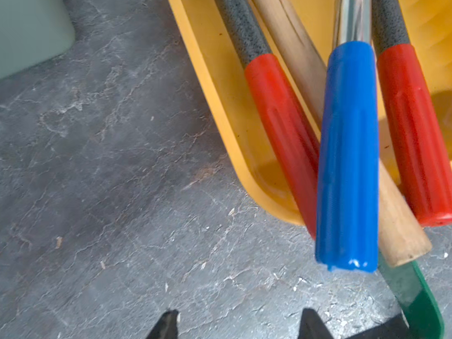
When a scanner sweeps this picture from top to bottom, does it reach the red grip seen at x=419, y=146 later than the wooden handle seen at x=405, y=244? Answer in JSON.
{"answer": "no"}
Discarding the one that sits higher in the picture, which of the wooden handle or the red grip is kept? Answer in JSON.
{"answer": "the wooden handle"}
